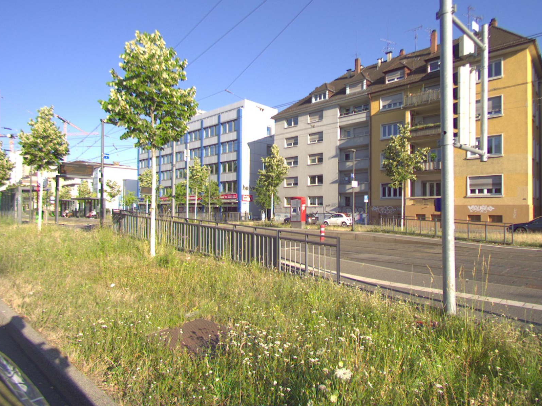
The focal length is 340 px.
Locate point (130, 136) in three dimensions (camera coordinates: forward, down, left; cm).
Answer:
(762, -144, 314)

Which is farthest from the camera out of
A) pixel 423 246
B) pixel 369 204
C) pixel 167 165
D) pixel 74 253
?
pixel 167 165

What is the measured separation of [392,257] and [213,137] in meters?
53.1

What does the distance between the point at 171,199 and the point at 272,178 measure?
36.5 meters

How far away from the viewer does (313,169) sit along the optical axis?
44.6 metres

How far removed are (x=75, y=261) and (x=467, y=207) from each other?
3092 centimetres

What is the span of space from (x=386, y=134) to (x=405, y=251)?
95.1 ft

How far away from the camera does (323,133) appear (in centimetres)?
4363

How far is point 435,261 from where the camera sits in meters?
9.58

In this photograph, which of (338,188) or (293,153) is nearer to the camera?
(338,188)

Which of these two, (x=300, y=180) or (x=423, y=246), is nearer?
(x=423, y=246)

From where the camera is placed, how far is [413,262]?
9220mm

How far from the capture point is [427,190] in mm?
36803

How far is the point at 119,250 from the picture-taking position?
9.13 metres

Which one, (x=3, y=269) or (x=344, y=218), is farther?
(x=344, y=218)

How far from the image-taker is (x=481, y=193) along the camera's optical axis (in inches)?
1152

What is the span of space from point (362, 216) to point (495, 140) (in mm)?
15414

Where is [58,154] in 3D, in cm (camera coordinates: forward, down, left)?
(1532, -212, 953)

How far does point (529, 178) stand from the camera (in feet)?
88.7

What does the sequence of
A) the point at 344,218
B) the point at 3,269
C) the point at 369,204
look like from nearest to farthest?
the point at 3,269
the point at 344,218
the point at 369,204

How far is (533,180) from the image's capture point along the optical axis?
97.3ft

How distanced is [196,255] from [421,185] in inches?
1253

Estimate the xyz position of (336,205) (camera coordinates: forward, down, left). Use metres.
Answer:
(42.08, 0.30, -8.18)
